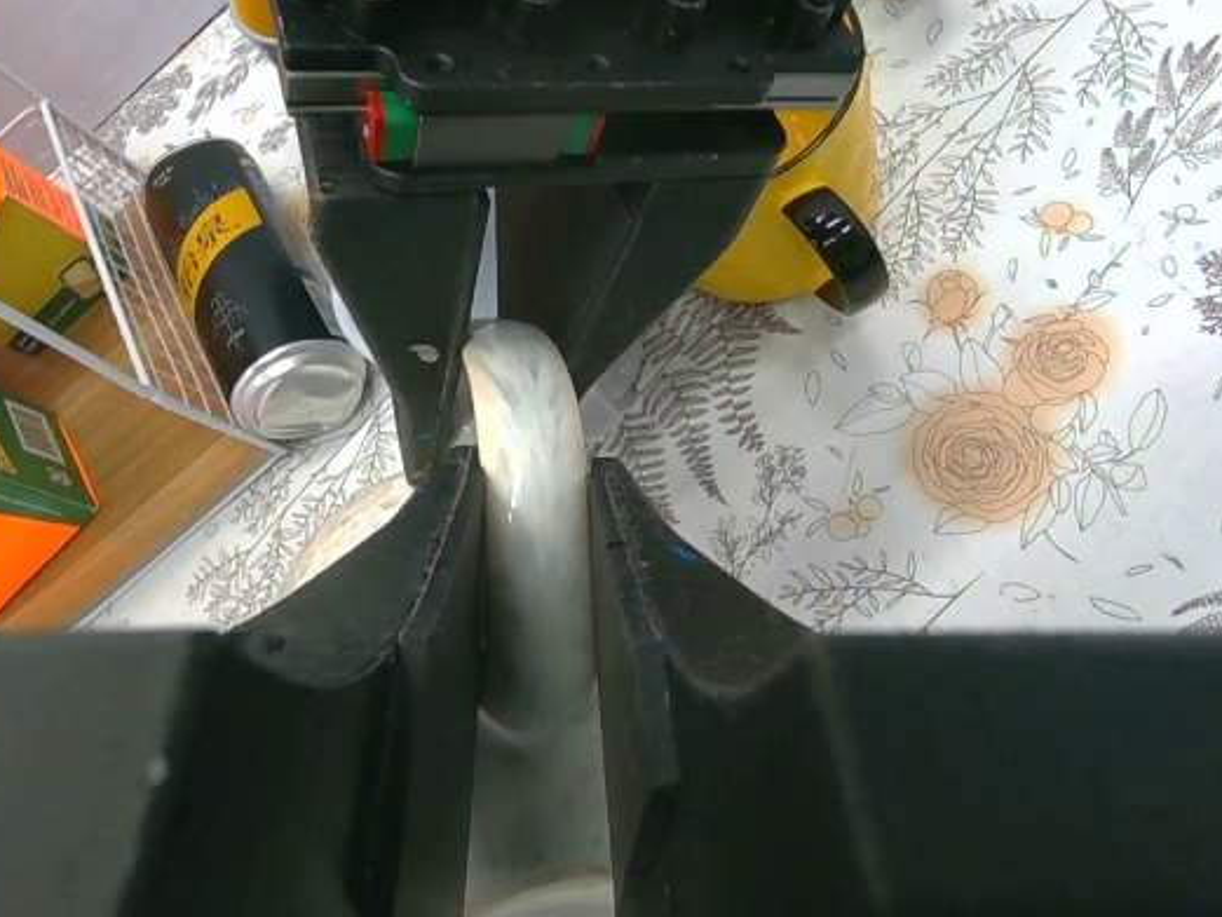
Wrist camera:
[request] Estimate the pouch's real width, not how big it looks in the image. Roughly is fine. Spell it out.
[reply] No pouch visible.
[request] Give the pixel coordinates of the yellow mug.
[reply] (815, 214)
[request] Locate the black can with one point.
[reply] (252, 294)
